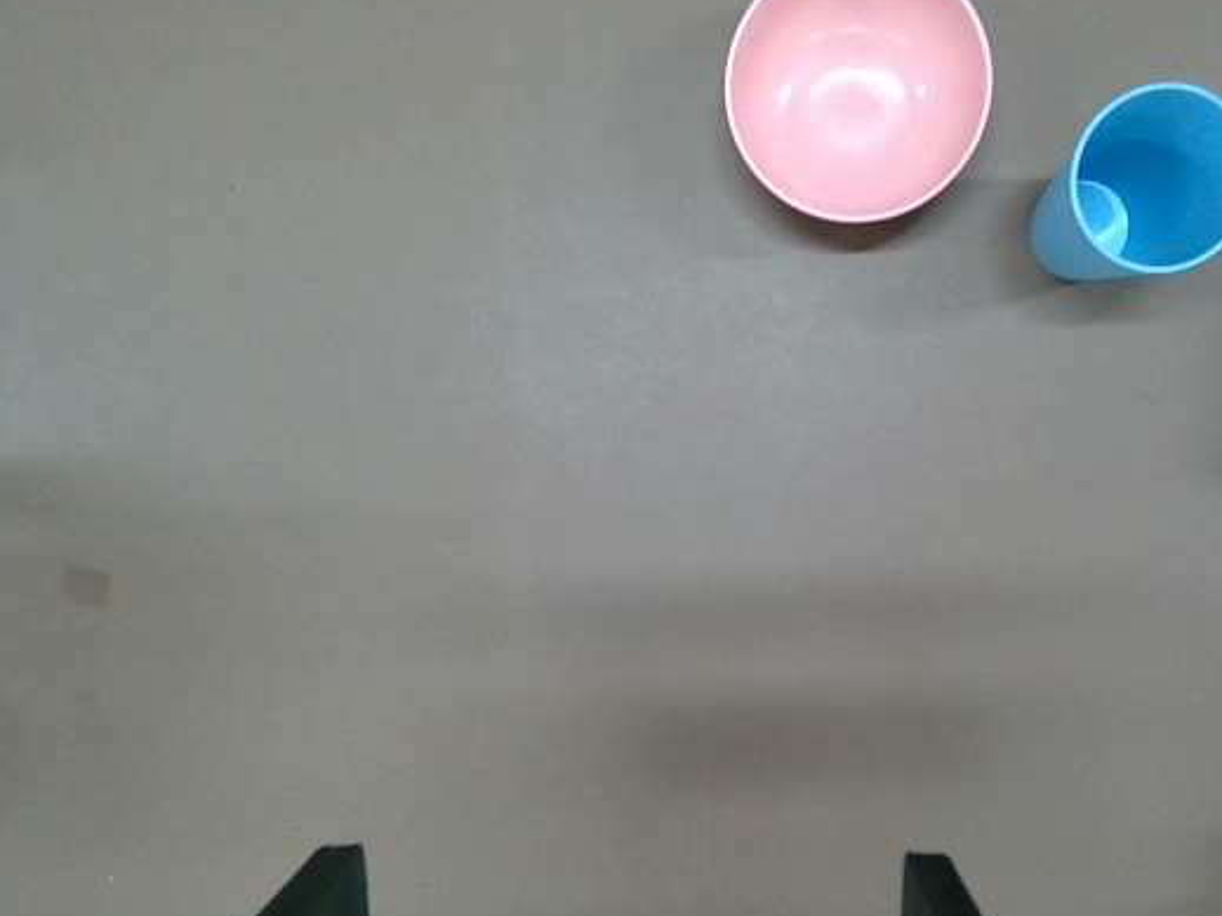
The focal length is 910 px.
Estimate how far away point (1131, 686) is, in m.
0.545
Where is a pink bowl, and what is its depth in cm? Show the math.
Pixel: (855, 88)
Opposite edges: (726, 97), (990, 97)
Span in pixels = 990 - 726 = 264 px
Actual span ≈ 13.5 cm
Distance = focal length · actual span / span in pixels = 910 · 13.5 / 264 = 46.5 cm
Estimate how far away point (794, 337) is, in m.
0.529
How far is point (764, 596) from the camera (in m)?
0.548
